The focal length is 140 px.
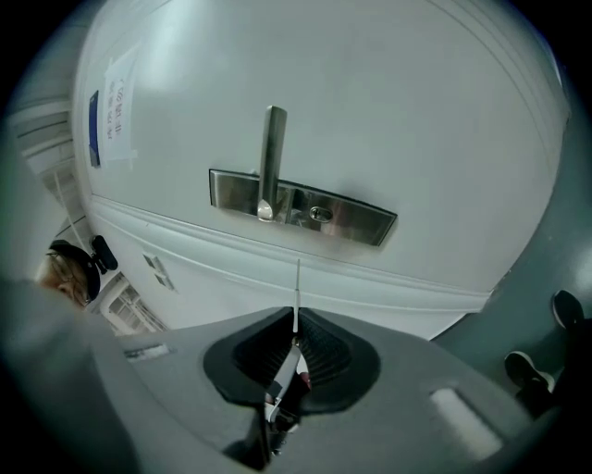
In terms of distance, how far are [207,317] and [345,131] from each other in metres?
0.836

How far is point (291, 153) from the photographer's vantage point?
18.0cm

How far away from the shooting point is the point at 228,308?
0.449 m

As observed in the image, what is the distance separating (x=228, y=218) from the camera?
25.1 centimetres

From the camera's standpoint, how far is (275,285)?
29.7 cm

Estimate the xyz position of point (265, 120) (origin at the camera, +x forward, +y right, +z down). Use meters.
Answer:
(0.111, -0.030, -0.112)

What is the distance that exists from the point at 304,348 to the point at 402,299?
344 millimetres

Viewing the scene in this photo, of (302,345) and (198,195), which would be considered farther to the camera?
(198,195)

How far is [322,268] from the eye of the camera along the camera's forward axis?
0.912 feet

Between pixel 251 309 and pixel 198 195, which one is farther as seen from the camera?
pixel 251 309

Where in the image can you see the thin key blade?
(297,291)

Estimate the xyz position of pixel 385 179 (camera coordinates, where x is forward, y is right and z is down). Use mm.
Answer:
(180, 132, -86)

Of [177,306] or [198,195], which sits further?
[177,306]

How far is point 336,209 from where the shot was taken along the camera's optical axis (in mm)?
208

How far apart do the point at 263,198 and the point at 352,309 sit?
0.370m

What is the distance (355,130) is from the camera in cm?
15.3

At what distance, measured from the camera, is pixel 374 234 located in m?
0.223

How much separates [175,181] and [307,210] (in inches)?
10.71
